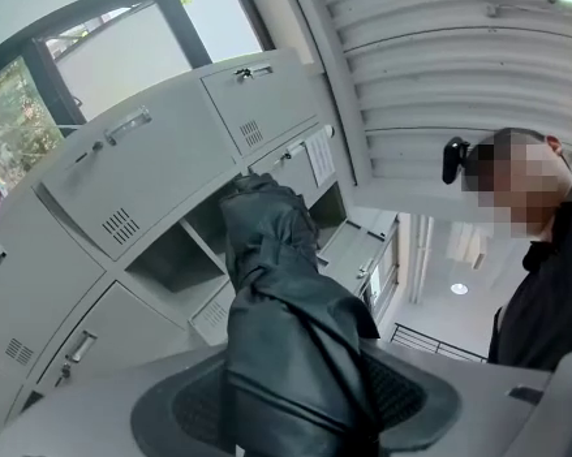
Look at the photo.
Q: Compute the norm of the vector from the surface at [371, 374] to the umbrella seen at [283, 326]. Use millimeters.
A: Approximately 44 mm
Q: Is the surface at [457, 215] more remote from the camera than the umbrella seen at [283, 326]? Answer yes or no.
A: Yes
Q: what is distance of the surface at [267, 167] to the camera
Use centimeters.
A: Approximately 65.6 cm
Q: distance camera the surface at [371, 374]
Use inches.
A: Approximately 2.6 in
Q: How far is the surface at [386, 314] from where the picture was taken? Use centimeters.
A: Approximately 497.2 cm
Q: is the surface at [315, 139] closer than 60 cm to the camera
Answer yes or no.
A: No
